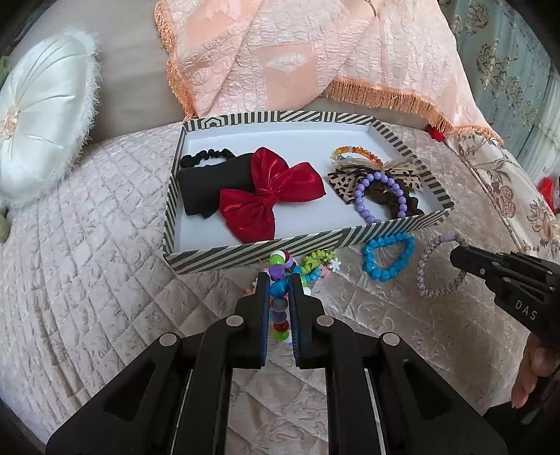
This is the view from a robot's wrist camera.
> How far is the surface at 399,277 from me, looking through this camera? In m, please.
The surface at 399,277 lies at roughly 0.185 m from the camera.
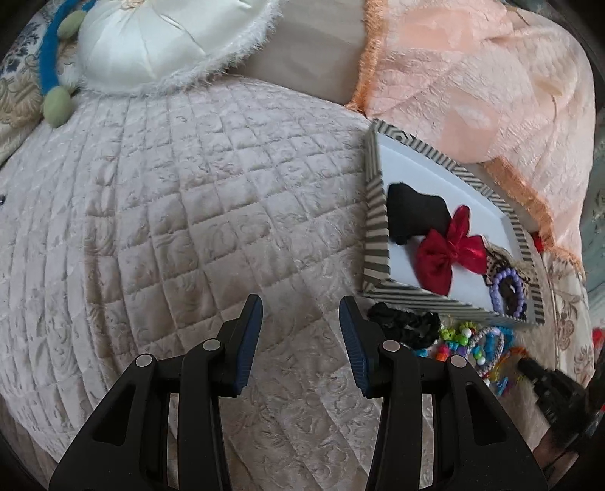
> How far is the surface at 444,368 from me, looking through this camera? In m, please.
The surface at 444,368 lies at roughly 0.065 m from the camera.
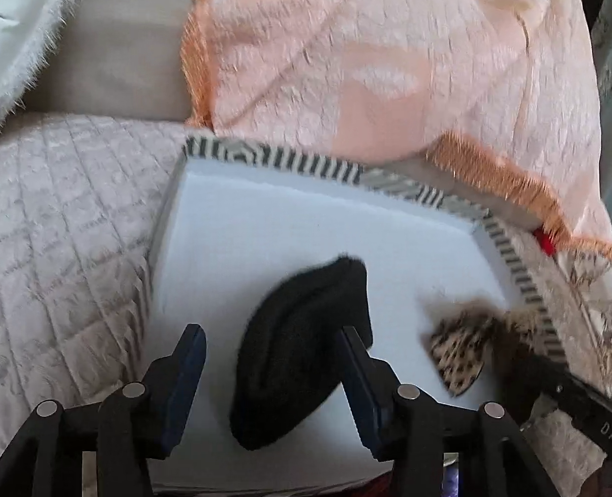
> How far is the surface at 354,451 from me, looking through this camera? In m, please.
The surface at 354,451 lies at roughly 0.129 m from the camera.
